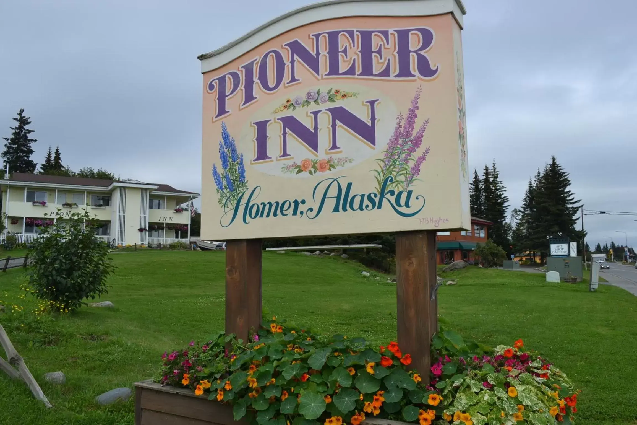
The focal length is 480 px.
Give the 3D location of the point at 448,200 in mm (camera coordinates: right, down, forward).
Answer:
(953, -90, 3490)

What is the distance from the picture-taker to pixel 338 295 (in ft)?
61.5

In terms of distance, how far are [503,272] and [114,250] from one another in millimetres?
26753

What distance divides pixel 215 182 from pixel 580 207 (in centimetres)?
6048

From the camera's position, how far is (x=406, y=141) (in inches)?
145

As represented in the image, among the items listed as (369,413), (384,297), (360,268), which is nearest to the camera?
(369,413)

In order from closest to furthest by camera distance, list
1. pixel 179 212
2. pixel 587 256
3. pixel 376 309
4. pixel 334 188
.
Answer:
pixel 334 188
pixel 376 309
pixel 179 212
pixel 587 256

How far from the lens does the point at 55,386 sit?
5.69 meters

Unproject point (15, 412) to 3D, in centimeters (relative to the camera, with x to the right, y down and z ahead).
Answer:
(-306, 202, 479)

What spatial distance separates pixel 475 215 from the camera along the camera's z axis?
67.6 m

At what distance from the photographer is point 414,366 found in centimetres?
346

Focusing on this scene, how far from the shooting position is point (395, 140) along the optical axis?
3.74m

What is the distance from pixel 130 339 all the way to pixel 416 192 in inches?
289

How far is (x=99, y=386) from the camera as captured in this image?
5.94 m

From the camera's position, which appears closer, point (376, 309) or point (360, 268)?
point (376, 309)

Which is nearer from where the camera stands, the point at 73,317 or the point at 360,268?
the point at 73,317

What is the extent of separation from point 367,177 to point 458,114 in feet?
2.76

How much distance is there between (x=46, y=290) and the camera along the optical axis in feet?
34.4

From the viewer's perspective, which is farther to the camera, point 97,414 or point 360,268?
point 360,268

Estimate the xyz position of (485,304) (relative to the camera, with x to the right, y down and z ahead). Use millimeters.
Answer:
(5530, 3037, 15703)

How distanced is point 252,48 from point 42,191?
139ft

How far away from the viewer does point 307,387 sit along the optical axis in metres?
3.34

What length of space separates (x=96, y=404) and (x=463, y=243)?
49408mm
